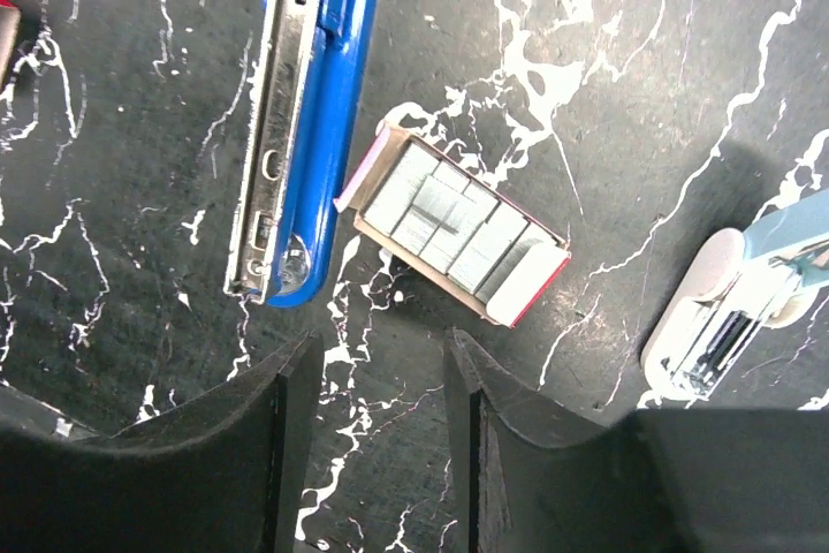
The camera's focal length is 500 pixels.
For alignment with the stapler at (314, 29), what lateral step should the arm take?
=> Roughly 19 millimetres left.
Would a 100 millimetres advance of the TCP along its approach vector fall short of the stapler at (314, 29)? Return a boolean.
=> False
